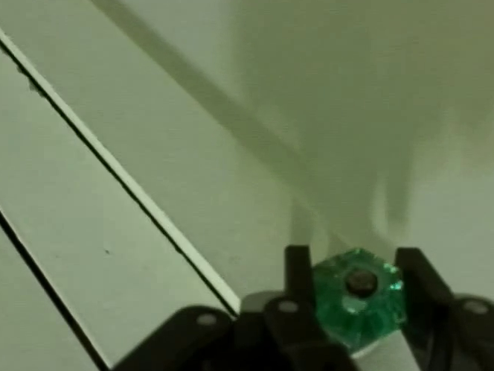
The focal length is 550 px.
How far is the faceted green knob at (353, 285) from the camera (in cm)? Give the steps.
Real size ≈ 2.7 cm
Endpoints: (339, 254), (378, 340)
Size in pixels = √((378 - 339)² + (340 - 254)²) = 94 px
Distance from the camera = focal length · real size / size in pixels = 550 · 2.7 / 94 = 15.8 cm
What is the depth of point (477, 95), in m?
0.250
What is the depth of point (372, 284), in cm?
15.4
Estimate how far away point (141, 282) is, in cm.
20.8
